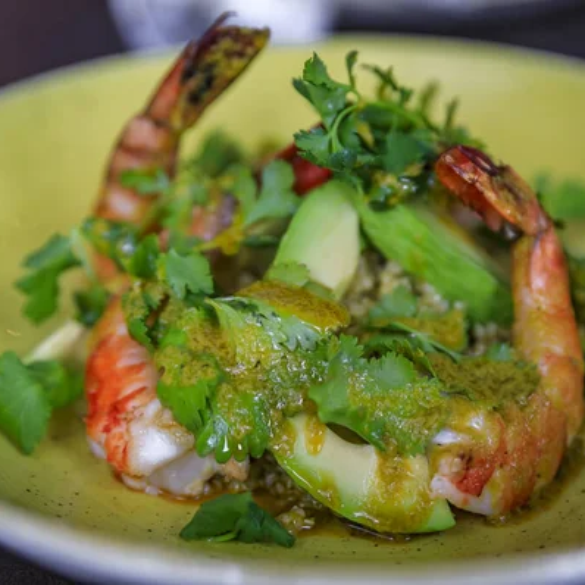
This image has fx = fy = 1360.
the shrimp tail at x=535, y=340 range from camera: 0.336 metres
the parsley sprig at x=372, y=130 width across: 0.039 metres
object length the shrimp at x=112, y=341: 0.118 metres
